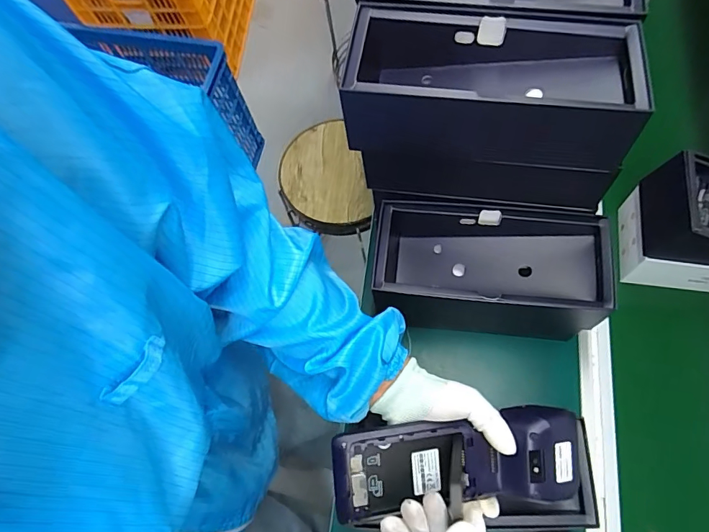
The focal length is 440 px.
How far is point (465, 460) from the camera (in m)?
0.379
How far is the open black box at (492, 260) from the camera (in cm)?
53.2
